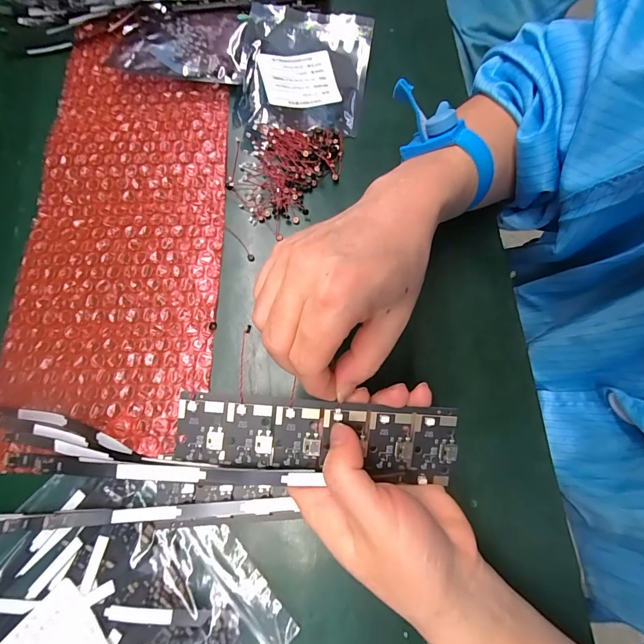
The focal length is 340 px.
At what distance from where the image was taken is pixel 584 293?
0.228 meters

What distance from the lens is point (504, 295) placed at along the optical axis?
0.232 metres

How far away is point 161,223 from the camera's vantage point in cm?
24.7

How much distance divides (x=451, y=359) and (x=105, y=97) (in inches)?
13.41

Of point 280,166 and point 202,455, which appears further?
point 280,166

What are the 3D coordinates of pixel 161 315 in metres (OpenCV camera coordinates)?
(-0.108, -0.005, 0.231)

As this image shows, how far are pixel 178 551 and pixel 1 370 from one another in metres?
0.162

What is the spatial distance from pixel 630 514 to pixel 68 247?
1.242 ft

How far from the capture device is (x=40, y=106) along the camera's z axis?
0.273 metres

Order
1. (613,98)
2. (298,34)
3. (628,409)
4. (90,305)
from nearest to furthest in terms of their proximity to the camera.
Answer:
(613,98), (628,409), (90,305), (298,34)

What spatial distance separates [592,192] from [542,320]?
0.128 metres

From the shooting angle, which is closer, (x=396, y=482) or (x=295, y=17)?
(x=396, y=482)

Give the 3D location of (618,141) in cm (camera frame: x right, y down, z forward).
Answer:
(14.1, -8.6, 15.7)

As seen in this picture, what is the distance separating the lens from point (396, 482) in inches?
6.73

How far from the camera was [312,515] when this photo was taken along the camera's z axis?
0.517ft

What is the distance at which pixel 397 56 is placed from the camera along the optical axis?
0.276 m

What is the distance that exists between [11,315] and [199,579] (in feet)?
0.683

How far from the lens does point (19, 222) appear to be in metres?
0.253

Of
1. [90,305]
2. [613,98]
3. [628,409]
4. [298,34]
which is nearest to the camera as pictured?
[613,98]

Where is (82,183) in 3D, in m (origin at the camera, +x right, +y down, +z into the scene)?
(-0.181, -0.106, 0.254)

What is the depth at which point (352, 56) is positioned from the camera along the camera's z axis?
0.859 ft

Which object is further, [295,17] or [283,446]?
[295,17]

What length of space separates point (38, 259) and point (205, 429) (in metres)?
0.191
